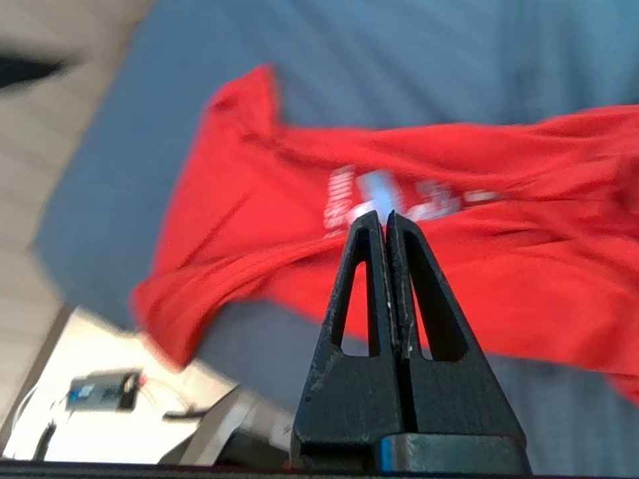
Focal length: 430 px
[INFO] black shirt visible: no
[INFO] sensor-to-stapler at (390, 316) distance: not in frame
